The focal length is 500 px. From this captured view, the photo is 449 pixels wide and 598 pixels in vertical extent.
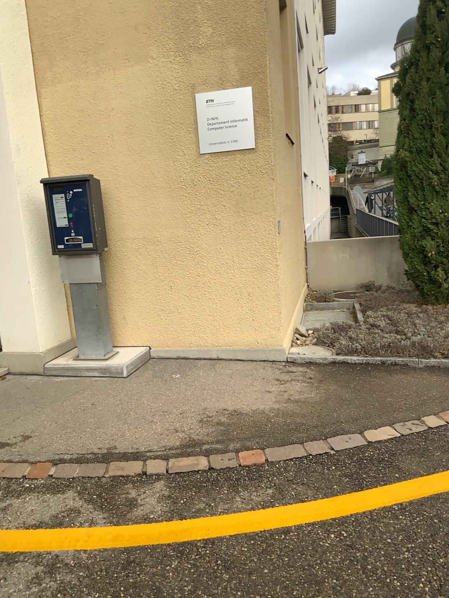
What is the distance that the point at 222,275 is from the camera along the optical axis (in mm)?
4629

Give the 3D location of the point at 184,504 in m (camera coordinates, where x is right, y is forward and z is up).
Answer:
(-0.20, 2.56, -1.09)

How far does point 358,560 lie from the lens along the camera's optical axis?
6.98 ft

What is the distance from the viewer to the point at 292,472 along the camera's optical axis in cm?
286

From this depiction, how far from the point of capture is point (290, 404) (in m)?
3.73

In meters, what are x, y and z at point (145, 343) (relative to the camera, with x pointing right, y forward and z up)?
(-0.77, 4.89, -0.50)

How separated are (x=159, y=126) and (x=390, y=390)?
3.02m

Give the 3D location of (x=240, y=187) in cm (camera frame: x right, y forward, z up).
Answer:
(16, 446, 95)

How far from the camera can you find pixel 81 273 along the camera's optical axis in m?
4.57

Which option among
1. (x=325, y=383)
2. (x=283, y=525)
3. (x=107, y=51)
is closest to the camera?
(x=283, y=525)

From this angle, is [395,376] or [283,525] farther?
[395,376]

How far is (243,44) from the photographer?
4.23 metres

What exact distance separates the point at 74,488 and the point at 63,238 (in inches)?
92.7

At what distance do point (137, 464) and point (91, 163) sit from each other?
2.93m

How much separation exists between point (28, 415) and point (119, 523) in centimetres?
162

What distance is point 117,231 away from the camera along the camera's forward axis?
476 centimetres

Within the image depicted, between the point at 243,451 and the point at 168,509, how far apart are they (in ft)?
2.27

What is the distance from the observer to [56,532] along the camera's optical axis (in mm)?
2268

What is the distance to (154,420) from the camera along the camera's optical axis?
353cm

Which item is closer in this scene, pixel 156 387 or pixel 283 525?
pixel 283 525

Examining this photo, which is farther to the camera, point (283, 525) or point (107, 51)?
point (107, 51)

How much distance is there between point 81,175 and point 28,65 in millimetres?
1066

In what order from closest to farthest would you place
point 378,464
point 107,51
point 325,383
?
point 378,464 → point 325,383 → point 107,51
